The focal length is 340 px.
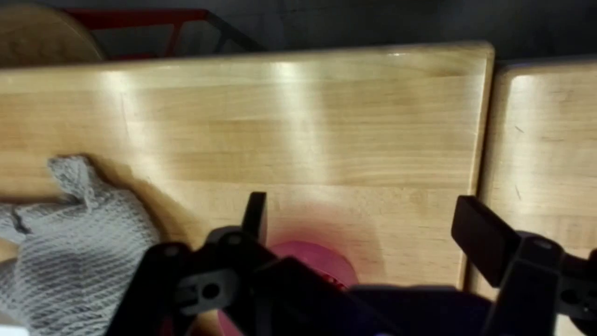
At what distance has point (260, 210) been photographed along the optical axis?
0.135 m

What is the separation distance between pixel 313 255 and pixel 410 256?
0.250 ft

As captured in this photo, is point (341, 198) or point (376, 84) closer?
point (376, 84)

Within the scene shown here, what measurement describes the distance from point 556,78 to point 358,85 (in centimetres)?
11.8

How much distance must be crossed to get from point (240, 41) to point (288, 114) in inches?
43.36

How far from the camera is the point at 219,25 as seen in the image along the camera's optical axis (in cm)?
124.5

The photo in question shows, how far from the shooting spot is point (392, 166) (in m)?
0.249

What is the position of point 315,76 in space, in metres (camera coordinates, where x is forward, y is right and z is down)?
(0.240, 0.011, -0.065)

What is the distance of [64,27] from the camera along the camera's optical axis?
65.2 centimetres

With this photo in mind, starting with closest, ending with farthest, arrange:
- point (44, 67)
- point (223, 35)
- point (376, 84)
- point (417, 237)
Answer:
point (376, 84) < point (417, 237) < point (44, 67) < point (223, 35)

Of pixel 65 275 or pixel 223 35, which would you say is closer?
pixel 65 275

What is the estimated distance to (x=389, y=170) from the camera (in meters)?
0.250

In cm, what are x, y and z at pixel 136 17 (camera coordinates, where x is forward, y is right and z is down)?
(89.5, -42.5, -39.6)

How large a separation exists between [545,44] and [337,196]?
3.701 ft

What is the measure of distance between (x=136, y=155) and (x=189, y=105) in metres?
0.071

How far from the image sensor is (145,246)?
0.300m

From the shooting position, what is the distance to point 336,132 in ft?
0.819

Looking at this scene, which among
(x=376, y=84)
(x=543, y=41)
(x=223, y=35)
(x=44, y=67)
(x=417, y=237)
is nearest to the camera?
(x=376, y=84)

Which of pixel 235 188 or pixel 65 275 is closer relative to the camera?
pixel 235 188

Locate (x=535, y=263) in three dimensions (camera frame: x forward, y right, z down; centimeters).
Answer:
(9.9, 6.8, 2.8)

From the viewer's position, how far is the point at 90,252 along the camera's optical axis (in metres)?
0.317

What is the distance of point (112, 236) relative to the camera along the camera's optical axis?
30.4 cm

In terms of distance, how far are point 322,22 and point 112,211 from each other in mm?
1050
